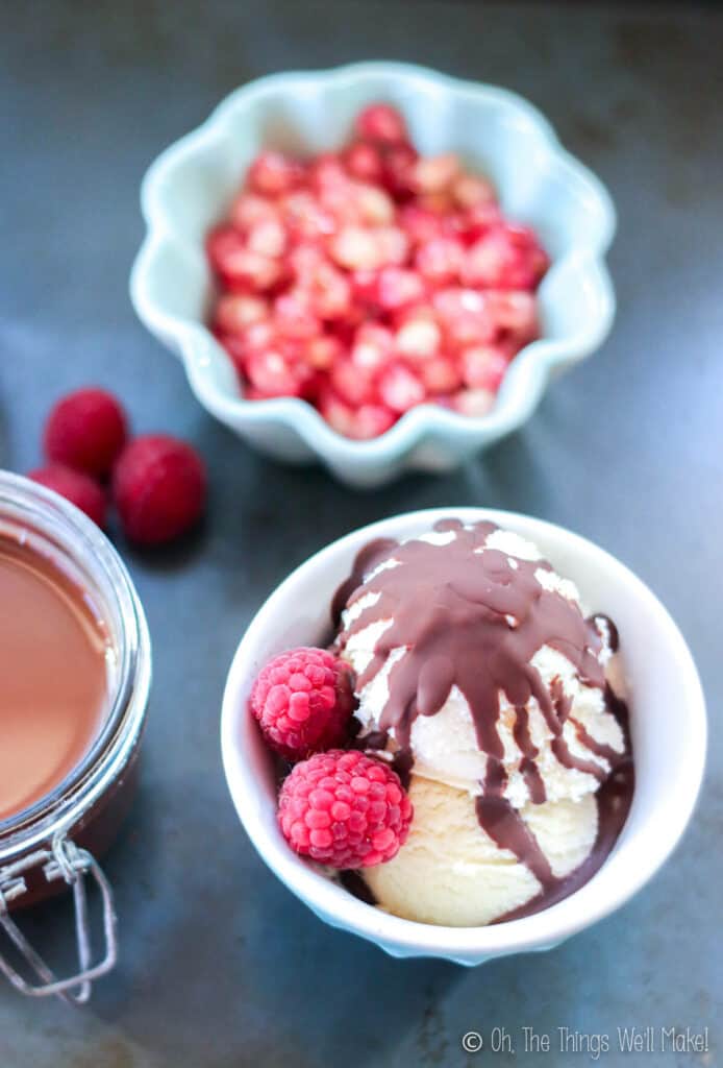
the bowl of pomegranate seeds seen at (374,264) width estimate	96 mm.
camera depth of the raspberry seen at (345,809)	253 mm.
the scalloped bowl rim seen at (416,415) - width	91 mm.
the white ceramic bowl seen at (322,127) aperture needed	97 mm.
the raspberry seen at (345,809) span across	20 mm.
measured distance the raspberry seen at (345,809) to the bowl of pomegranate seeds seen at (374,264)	133 mm.
